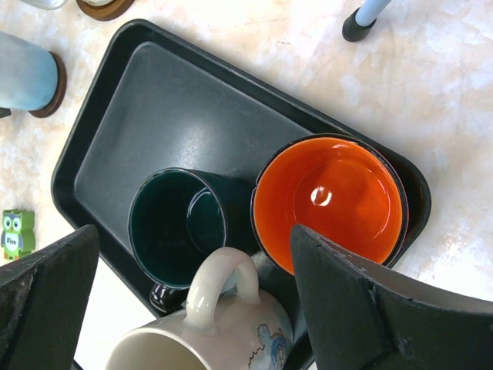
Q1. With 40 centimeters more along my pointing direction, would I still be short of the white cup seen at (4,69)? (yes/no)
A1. No.

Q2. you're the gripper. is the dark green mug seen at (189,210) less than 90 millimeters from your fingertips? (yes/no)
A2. No.

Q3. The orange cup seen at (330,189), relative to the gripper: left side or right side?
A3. Right.

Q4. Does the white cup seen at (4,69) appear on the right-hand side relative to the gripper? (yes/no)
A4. No.

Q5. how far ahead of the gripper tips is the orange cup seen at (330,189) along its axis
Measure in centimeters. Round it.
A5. About 9 centimeters.

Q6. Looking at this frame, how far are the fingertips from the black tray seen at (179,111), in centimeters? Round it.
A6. About 22 centimeters.

